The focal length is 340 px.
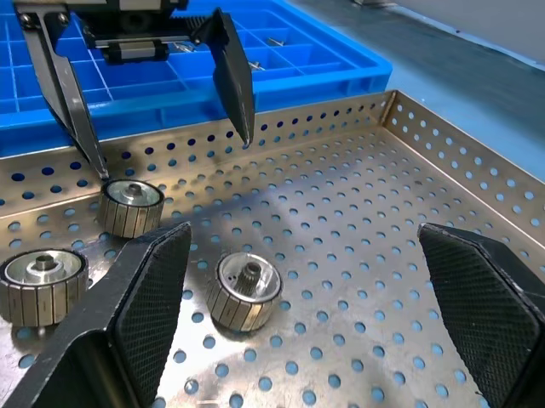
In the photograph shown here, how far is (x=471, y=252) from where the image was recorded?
3.01 inches

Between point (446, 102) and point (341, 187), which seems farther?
point (446, 102)

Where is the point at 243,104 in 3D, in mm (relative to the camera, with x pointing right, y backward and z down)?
(-13, -183, -54)

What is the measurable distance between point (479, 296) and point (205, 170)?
0.695ft

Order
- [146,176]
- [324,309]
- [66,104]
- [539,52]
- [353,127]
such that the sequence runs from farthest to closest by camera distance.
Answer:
1. [539,52]
2. [353,127]
3. [146,176]
4. [324,309]
5. [66,104]

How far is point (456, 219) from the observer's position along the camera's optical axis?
0.252 m

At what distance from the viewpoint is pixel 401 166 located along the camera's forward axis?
0.965 ft

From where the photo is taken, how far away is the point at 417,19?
0.673 meters

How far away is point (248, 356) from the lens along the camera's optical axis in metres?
0.163

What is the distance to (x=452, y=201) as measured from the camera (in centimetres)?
26.7

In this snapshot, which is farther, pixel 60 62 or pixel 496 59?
pixel 496 59

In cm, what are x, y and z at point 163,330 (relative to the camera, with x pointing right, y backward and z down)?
(-2.4, -7.6, 2.9)

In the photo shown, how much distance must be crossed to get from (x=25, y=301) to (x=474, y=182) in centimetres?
31.2

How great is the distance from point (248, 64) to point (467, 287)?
0.160 metres

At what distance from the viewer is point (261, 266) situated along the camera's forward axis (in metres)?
0.175

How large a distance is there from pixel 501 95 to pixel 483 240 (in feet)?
1.491

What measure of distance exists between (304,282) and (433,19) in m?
0.668

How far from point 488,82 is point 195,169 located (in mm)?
438

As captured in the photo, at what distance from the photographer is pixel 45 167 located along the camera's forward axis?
0.193 m

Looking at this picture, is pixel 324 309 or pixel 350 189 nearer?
pixel 324 309

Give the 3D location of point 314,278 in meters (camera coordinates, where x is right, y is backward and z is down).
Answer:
(0.028, -0.199, 0.044)

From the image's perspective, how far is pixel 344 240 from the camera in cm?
22.4

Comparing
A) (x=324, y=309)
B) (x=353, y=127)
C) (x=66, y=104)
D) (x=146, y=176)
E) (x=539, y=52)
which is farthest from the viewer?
(x=539, y=52)
